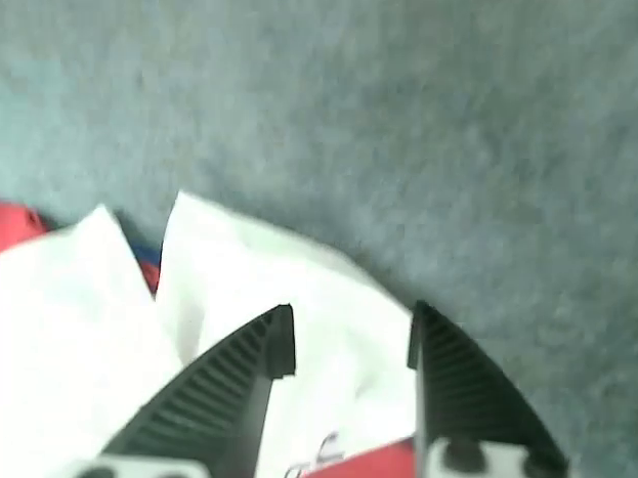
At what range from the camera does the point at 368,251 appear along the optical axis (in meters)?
0.215

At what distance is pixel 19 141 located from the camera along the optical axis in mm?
246

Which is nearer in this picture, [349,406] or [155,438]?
[155,438]

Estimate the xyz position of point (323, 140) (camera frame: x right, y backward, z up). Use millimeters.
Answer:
(2, -215, 46)

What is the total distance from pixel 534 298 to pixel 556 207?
0.134 feet

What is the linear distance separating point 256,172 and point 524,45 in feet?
0.427

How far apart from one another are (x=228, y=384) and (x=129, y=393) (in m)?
0.099

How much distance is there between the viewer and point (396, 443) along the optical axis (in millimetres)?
200

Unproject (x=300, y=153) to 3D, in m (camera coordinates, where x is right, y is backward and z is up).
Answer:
(-0.009, -0.218, 0.040)

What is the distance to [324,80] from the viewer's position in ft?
0.701

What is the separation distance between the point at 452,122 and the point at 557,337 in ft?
0.345

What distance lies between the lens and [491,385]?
94 mm

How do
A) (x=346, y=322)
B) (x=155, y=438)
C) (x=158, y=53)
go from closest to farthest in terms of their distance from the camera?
1. (x=155, y=438)
2. (x=346, y=322)
3. (x=158, y=53)

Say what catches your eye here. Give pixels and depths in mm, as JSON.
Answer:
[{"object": "loose white shirt", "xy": [251, 292], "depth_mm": 184}]

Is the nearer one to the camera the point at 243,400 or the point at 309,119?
the point at 243,400

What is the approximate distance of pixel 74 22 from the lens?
23.6cm

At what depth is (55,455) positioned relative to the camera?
0.590 ft

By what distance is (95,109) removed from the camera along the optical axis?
23.6cm
